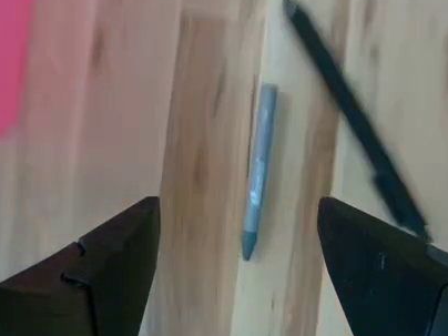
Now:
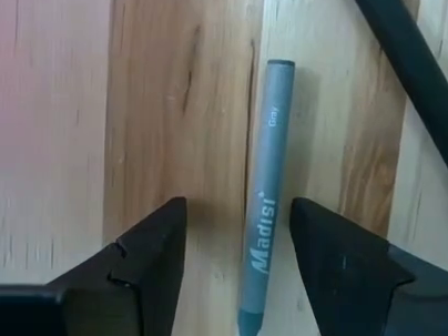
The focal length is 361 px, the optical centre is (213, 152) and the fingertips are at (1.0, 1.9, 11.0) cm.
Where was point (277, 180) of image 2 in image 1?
[267, 151]
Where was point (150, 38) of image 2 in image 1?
[197, 75]
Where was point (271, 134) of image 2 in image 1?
[264, 124]
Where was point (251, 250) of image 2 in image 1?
[251, 192]
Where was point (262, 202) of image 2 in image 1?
[258, 163]
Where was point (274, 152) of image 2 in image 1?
[266, 133]
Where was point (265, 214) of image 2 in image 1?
[259, 169]
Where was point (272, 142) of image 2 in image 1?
[265, 128]
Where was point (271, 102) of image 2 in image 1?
[264, 106]
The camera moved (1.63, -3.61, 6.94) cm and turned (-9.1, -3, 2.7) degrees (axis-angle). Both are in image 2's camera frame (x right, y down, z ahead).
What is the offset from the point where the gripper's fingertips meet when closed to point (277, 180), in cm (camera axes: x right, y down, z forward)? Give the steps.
Match in image 1: (267, 151)
Lens distortion: small
Corrected for the turn = (267, 151) rotated by (9.1, 3, -2.7) degrees = (286, 90)
Shift in y = 90 - 180 = -90 px
Pixels from centre = 90 - 152 = -62 px
Depth = (focal length · move down - pixels from centre · move ahead) / shift = (361 · (-3.61) - (-62) · 6.94) / (-90) = (-1303.21 - (-430.28)) / (-90) = -872.93 / (-90) = 9.7 cm
Right of the camera = (x - centre x) · depth / focal length = (277 - 213) · 9.7 / 361 = 1.7 cm
Down from the camera = (y - centre y) · depth / focal length = (180 - 152) · 9.7 / 361 = 0.8 cm
Offset = (right, down, depth) - fingertips = (1.7, 0.8, 9.7) - (1.0, 1.9, 11.0) = (0.7, -1.1, -1.3) cm
Would closing now pinch that exact spot? maybe
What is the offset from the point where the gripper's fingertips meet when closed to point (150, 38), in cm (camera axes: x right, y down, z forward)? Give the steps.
Match in image 1: (197, 75)
Lens distortion: small
Corrected for the turn = (197, 75) rotated by (9.1, 3, -2.7) degrees = (210, 13)
Shift in x = 210 - 150 = 60 px
Pixels from centre = 210 - 213 = -3 px
Depth = (focal length · move right - pixels from centre · move ahead) / shift = (361 · 1.63 - (-3) · 6.94) / 60 = (588.43 - (-20.82)) / 60 = 609.25 / 60 = 10.2 cm
Right of the camera = (x - centre x) · depth / focal length = (150 - 213) · 10.2 / 361 = -1.8 cm
Down from the camera = (y - centre y) · depth / focal length = (38 - 152) · 10.2 / 361 = -3.2 cm
Offset = (right, down, depth) - fingertips = (-1.8, -3.2, 10.2) - (1.0, 1.9, 11.0) = (-2.8, -5.1, -0.8) cm
Would closing now pinch that exact spot? no
